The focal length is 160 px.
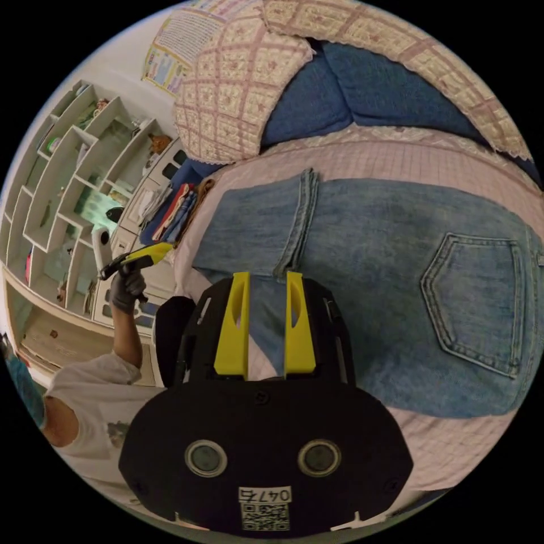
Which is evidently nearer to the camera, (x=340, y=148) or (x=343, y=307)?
(x=343, y=307)

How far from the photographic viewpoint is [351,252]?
7.80 inches

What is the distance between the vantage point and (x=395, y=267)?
158mm

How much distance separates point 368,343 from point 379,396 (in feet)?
0.218

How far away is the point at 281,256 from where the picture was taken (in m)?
0.264

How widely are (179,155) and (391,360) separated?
1.929 m

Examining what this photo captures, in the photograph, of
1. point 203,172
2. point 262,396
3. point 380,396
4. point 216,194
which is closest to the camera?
point 262,396

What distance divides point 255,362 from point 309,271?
0.176m

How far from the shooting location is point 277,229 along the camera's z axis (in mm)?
292

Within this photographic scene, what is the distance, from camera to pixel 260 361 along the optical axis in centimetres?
24.2

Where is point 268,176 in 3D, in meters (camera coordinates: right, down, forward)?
(-0.017, -0.303, 0.426)

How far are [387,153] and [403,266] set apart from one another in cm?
26.5

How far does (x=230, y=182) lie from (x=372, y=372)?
2.419 feet

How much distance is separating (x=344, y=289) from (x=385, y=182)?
189mm

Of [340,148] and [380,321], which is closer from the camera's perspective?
[380,321]

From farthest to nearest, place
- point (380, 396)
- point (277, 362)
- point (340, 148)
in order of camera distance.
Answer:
point (340, 148)
point (277, 362)
point (380, 396)

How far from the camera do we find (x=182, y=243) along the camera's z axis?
69.7 cm

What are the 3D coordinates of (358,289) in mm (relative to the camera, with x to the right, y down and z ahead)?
(104, 15, 180)

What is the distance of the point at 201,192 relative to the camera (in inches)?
29.61

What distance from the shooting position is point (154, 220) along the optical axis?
919 millimetres

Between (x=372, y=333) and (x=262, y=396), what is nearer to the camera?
(x=262, y=396)

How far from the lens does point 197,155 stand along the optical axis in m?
0.726

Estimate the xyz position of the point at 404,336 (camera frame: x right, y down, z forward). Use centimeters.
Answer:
(14.0, 6.4, 13.0)
